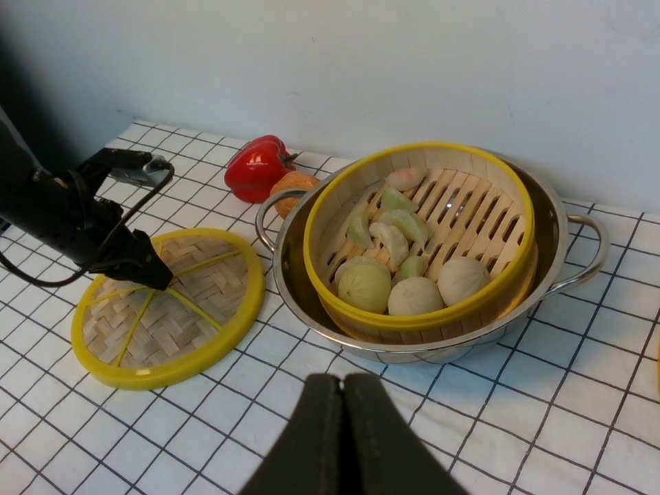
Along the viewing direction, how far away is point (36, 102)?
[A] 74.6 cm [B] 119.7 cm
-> [B] 119.7 cm
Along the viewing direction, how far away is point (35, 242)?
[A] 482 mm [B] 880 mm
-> [B] 880 mm
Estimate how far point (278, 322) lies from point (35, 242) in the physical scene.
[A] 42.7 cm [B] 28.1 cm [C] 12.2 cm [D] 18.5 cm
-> [A] 42.7 cm
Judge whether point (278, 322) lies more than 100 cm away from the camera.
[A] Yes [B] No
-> [B] No
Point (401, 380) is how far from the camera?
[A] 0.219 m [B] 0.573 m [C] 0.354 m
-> [B] 0.573 m
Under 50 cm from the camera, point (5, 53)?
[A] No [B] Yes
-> [A] No
